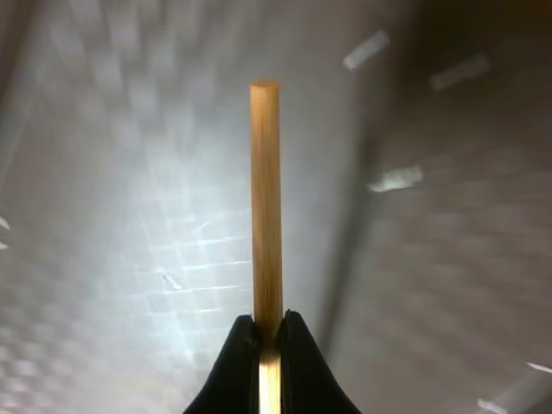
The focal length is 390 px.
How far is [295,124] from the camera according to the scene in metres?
0.157

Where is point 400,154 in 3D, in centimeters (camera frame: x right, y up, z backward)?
(5.0, 2.1, -15.6)

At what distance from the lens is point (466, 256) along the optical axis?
0.555 ft

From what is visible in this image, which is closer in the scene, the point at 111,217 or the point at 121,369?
the point at 111,217

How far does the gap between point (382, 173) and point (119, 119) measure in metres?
0.114

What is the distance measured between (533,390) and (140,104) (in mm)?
227

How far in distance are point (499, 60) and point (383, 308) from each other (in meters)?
0.115

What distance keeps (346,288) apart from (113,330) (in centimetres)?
12.9

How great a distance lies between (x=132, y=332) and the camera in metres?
0.210

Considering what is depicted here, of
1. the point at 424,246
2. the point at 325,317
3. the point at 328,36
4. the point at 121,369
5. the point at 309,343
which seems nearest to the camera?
the point at 309,343

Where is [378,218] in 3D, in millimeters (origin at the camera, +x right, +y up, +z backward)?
(44, -5, -168)

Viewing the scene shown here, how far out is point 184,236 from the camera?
0.183 meters

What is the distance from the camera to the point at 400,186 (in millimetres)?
161

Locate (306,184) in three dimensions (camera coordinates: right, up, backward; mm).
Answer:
(13, 10, -166)

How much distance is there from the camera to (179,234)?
18.4cm

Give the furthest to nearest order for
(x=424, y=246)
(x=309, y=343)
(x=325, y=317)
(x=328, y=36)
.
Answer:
(x=325, y=317) > (x=424, y=246) > (x=328, y=36) > (x=309, y=343)

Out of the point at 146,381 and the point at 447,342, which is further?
the point at 146,381

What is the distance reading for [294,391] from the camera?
62 mm

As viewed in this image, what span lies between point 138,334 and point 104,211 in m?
0.073

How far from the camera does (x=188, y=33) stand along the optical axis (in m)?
0.149

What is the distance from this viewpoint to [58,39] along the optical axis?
156 millimetres

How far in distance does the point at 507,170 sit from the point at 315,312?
105mm

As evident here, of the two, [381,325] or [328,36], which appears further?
[381,325]
